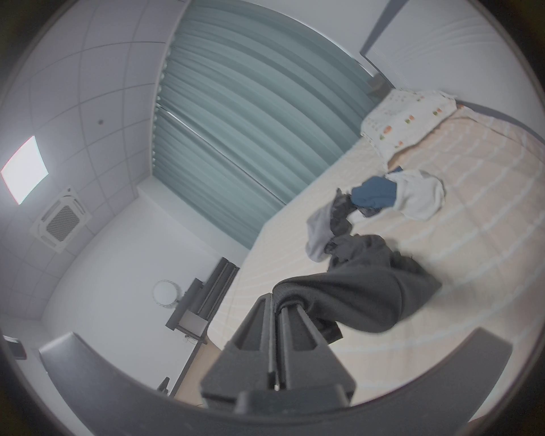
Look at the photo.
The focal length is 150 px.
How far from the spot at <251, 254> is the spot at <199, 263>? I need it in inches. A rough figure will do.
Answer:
About 74 in apart.
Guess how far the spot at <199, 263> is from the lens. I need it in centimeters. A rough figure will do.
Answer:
Roughly 280 cm.
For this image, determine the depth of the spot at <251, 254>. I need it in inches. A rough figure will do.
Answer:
Somewhere near 61 in.
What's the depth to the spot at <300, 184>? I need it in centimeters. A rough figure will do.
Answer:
Roughly 175 cm.
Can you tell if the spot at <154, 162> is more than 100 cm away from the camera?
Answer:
yes
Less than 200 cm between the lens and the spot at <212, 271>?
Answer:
no
